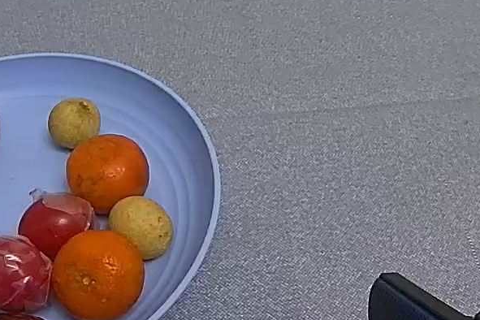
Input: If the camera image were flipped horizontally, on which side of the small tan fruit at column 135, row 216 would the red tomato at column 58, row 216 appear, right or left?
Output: right
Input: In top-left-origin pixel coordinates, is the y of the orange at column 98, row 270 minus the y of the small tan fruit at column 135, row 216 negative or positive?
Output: positive
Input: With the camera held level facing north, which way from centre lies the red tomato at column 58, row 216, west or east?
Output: west
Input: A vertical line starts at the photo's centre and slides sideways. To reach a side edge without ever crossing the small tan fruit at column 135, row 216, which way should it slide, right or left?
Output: right
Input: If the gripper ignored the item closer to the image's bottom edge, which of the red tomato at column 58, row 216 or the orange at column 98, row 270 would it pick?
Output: the red tomato
